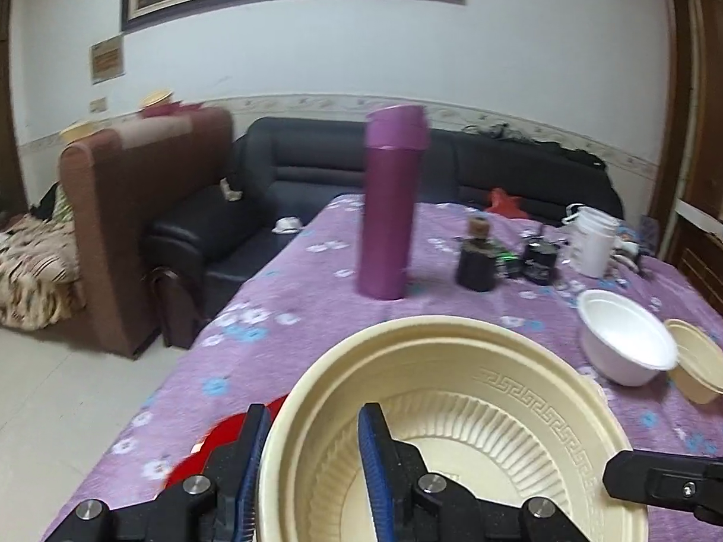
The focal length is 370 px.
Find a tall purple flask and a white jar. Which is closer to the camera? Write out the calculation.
Tall purple flask: pixel (390, 216), depth ≈ 38.4 cm
White jar: pixel (595, 249), depth ≈ 48.3 cm
Depths: 38.4 < 48.3
Closer: tall purple flask
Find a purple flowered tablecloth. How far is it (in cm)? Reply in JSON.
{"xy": [295, 323], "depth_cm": 37.9}
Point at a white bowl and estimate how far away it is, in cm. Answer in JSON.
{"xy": [627, 344], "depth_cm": 33.9}
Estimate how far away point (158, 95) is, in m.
1.228
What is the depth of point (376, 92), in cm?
150.7
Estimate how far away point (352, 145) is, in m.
1.466
